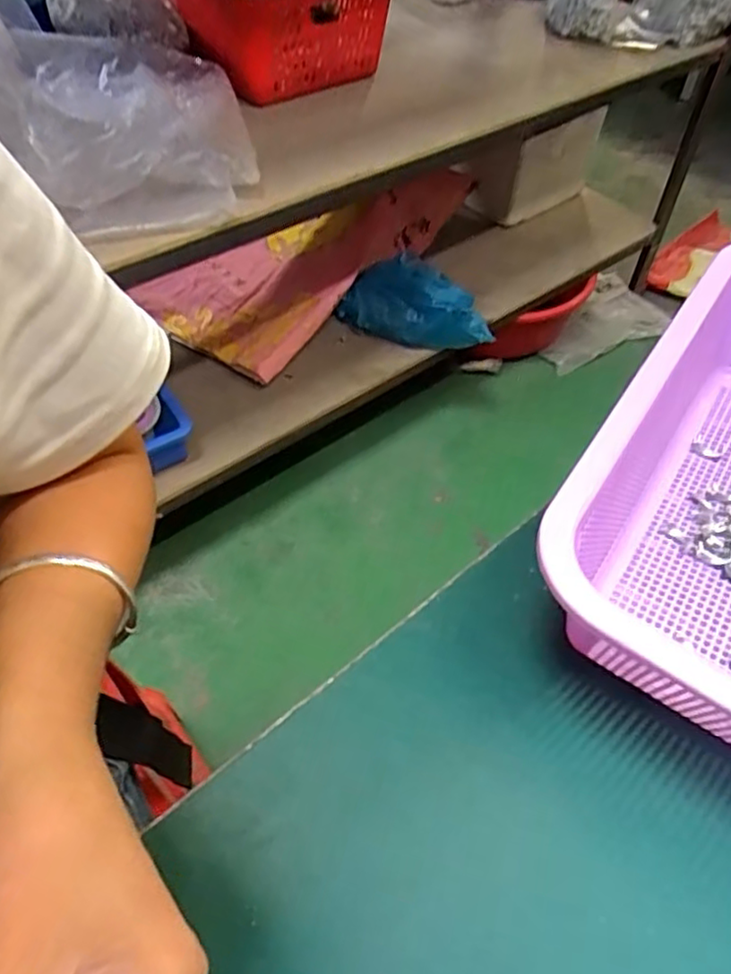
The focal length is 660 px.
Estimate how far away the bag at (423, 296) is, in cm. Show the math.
Edges: (346, 292), (492, 340)
Physical span ≈ 27.3 cm
Span in the image = √((492 - 346)² + (340 - 292)²) = 154 px
Depth = focal length × physical span / span in the image = 660 × 27.3 / 154 = 117.0 cm
